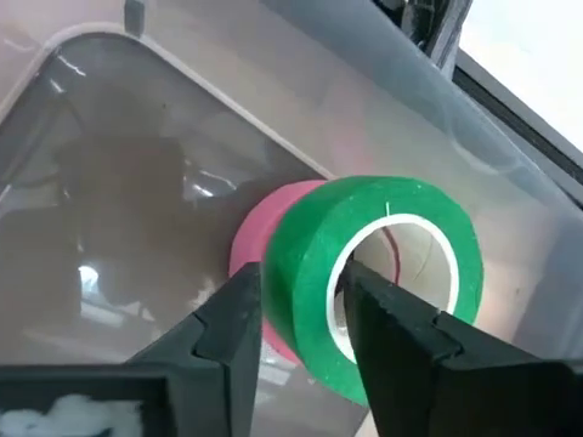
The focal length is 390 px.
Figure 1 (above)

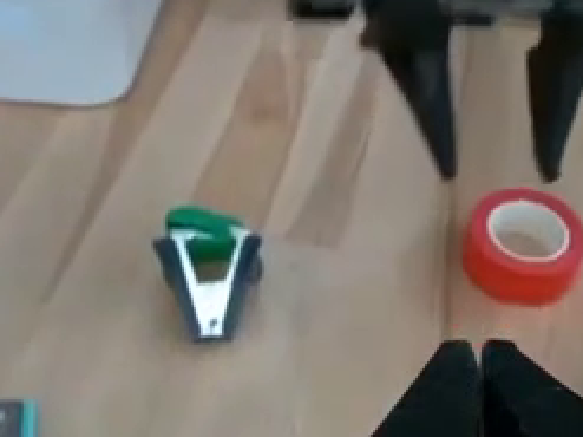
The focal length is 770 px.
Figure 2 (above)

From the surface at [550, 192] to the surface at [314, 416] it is 202 millimeters.
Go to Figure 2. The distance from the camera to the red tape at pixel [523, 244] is 398 millimeters.
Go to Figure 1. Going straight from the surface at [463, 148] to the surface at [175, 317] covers 142 millimeters.
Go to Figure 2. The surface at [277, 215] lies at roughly 423 millimeters from the camera.
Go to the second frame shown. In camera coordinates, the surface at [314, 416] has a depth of 335 millimeters.
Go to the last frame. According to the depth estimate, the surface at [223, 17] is 557 millimeters from the camera.
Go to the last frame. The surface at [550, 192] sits 436 millimeters from the camera.
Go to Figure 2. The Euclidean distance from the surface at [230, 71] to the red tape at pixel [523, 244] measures 224 millimeters.
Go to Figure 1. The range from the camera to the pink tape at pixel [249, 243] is 136 millimeters.
